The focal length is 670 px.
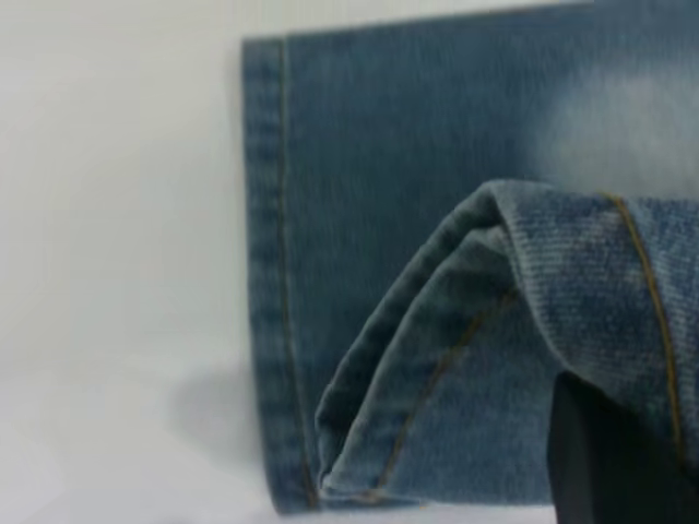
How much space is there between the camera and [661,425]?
10.4cm

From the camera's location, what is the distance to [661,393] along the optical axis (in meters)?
0.109

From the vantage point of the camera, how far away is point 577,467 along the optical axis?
10.5 cm

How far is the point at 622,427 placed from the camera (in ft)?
0.340

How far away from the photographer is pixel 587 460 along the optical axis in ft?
0.317

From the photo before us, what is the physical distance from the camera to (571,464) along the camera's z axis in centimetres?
11.0

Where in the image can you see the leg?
[480,371]

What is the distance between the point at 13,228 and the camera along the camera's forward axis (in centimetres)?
23.7
